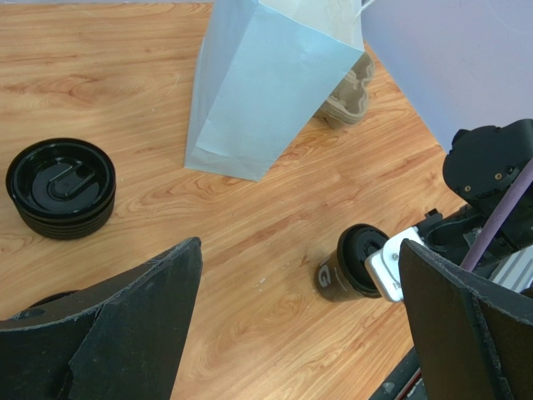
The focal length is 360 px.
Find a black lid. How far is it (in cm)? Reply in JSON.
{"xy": [60, 179], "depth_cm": 35.8}
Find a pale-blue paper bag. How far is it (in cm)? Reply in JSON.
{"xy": [282, 45], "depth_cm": 33.0}
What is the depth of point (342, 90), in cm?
69.0
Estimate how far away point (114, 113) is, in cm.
48.8
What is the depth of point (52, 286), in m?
0.370
